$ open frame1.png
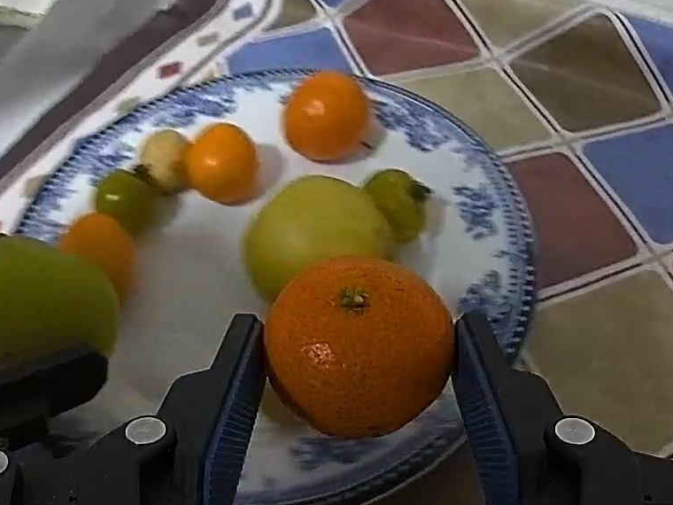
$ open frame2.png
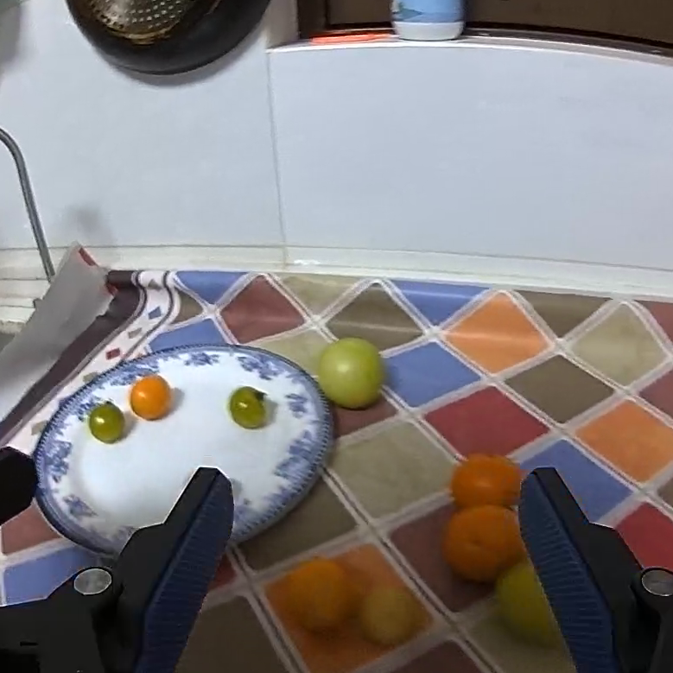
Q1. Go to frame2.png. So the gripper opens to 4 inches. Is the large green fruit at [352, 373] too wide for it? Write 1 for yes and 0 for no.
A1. 0

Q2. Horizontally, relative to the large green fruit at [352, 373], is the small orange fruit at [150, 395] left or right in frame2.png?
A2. left

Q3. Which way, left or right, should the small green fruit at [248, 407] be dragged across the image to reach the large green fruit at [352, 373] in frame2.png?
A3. right

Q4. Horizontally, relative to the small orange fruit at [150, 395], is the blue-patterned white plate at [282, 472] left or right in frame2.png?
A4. right

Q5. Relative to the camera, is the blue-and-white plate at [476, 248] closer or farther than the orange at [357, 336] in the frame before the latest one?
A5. farther

